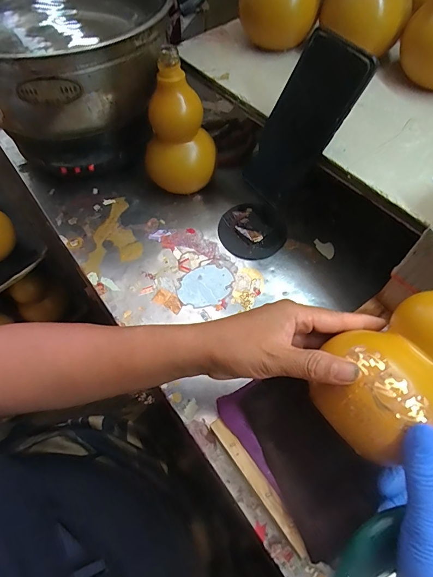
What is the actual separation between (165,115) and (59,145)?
162mm

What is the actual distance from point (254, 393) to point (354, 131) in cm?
29.9

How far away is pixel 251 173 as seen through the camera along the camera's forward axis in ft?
1.358

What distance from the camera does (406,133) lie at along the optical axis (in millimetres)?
377

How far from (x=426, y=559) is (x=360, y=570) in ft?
0.132

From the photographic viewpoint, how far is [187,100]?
42.3cm

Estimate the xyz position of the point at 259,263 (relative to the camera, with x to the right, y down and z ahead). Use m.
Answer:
(0.055, -0.033, 0.452)

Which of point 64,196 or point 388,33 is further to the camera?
point 64,196

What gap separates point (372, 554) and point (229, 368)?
14.5 centimetres

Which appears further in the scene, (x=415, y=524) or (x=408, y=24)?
(x=408, y=24)

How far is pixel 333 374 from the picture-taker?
0.238 m

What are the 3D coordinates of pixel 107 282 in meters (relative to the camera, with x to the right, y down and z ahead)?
(-0.137, -0.008, 0.436)

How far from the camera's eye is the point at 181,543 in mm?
356

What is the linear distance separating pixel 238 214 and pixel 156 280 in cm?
14.6

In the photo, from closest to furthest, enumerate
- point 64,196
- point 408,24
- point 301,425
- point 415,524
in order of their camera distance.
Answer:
point 415,524 < point 301,425 < point 408,24 < point 64,196

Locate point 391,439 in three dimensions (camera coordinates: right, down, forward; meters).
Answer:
(0.114, 0.098, 0.226)

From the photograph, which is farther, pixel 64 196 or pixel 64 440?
pixel 64 196

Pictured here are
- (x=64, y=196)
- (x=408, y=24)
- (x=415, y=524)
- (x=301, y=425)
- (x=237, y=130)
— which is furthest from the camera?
(x=237, y=130)

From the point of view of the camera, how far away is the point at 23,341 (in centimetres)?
29.9

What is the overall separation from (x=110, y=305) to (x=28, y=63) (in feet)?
0.849

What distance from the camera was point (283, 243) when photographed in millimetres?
464

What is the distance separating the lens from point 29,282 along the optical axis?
2.195 ft

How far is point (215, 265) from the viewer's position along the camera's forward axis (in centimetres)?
45.0
